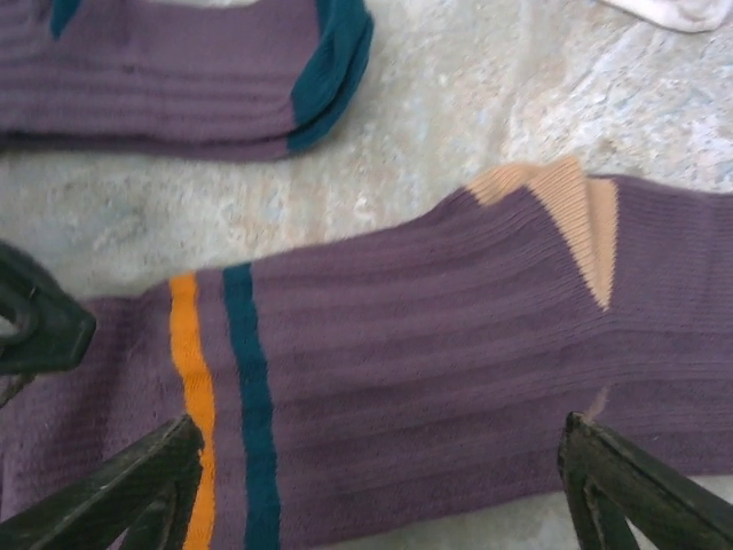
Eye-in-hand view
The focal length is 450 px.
<question>An arm moving in from the image's left side grabs the first object it reaches horizontally. Which is it, the striped sock at x=435, y=378 or the teal-tipped sock at x=172, y=80?</question>
<answer>the teal-tipped sock</answer>
<question>Is the statement 'the teal-tipped sock at x=172, y=80 is to the right of the gripper, as the camera sees it' false or true?</question>
<answer>false</answer>
